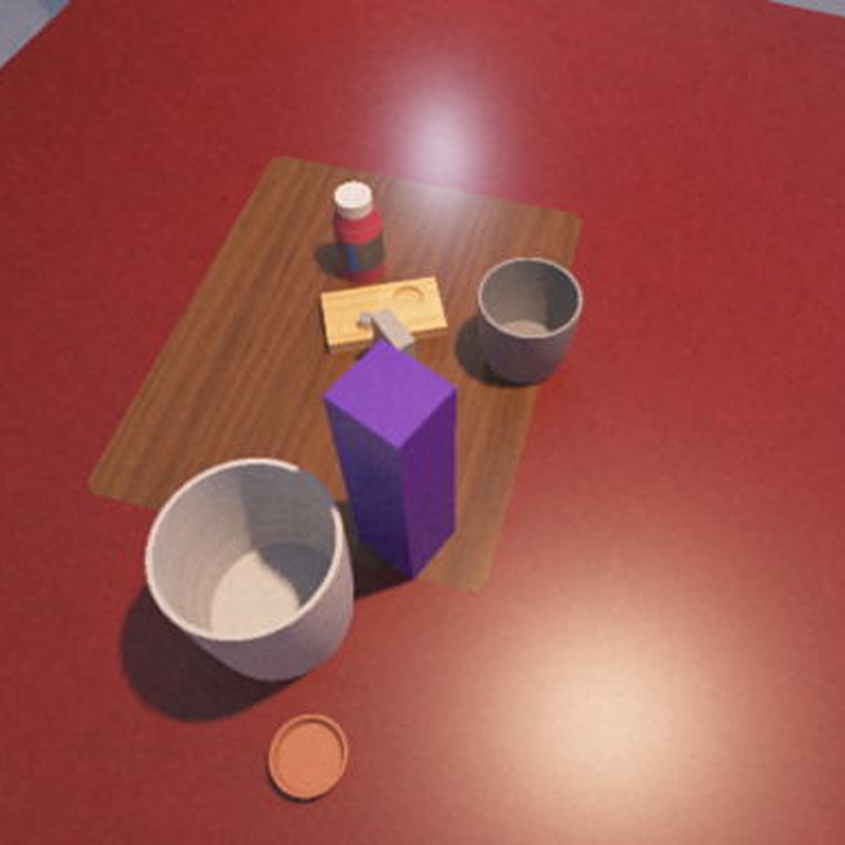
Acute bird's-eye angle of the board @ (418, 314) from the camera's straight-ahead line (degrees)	83
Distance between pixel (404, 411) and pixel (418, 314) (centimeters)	28.5
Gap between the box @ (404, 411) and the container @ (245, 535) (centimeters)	1.7
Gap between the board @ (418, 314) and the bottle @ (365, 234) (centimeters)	1.6
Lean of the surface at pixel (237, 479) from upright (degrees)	1
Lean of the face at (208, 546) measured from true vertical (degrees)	3
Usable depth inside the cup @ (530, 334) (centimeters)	7.1
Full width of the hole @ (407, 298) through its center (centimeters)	2.9
